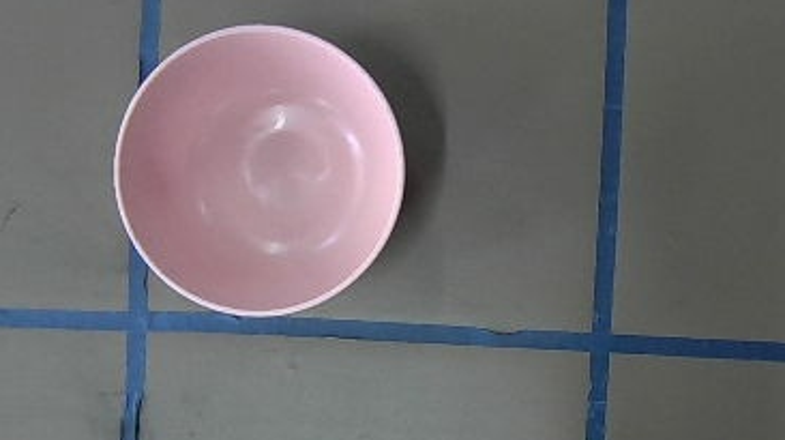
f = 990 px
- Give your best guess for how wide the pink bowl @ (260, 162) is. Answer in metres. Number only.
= 0.134
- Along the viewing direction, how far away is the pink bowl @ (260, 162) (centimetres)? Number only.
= 50.9
